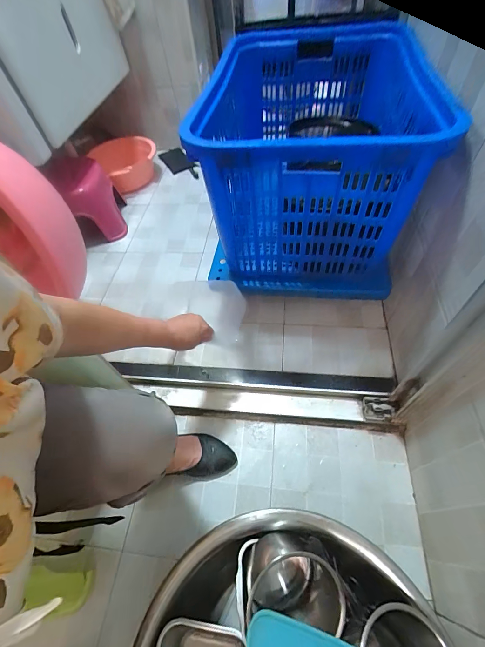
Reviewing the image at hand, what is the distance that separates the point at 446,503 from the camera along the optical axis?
19.60 inches

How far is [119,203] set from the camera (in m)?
1.28

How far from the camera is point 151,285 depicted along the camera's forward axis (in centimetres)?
94.4

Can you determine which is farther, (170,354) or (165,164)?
(165,164)

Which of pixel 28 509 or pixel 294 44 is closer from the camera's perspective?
pixel 28 509

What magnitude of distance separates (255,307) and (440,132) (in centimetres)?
58.0

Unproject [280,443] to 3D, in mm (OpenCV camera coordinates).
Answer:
(91, 286, 711)

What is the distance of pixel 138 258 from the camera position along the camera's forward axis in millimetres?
1106

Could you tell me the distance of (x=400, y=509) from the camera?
610 mm

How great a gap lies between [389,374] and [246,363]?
365 mm

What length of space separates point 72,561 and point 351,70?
141.9 centimetres

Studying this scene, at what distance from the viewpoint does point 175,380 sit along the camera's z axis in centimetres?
77.2

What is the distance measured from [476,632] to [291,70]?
49.96 inches

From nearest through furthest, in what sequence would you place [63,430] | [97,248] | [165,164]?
[63,430] → [97,248] → [165,164]

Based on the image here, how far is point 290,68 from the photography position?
860 millimetres

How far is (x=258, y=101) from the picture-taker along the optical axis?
91.8 centimetres

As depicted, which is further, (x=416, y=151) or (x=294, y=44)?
(x=294, y=44)

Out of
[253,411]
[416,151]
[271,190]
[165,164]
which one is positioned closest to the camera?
[416,151]

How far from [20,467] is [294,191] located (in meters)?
0.56

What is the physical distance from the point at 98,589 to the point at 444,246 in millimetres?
944

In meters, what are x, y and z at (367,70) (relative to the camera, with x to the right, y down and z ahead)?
(0.370, -0.747, 0.877)

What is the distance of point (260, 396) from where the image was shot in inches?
29.27

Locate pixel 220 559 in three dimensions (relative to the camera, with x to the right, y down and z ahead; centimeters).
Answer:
(-4.2, 44.7, 56.3)
